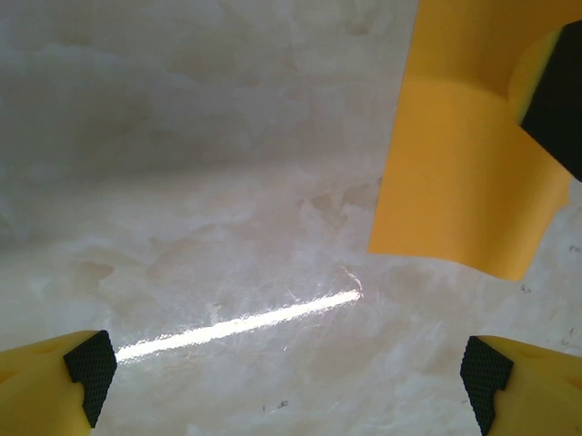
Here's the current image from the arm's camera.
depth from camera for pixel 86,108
Looking through the camera, pixel 86,108 is about 121 millimetres away.
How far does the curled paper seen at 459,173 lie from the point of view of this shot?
In this image, the depth of the curled paper seen at 459,173 is roughly 193 millimetres.
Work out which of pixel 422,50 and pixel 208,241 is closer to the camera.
Of pixel 422,50 and pixel 208,241, the camera is closer to pixel 208,241.
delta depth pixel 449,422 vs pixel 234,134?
The depth of pixel 449,422 exceeds that of pixel 234,134 by 92 millimetres.
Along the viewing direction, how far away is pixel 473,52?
In camera coordinates, pixel 473,52 has a depth of 180 millimetres.
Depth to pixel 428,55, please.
The range from the camera to pixel 428,55 is 172 millimetres.
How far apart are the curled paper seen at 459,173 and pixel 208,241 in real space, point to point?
Pixel 208,241 lies at a distance from the curled paper seen at 459,173 of about 138 millimetres.
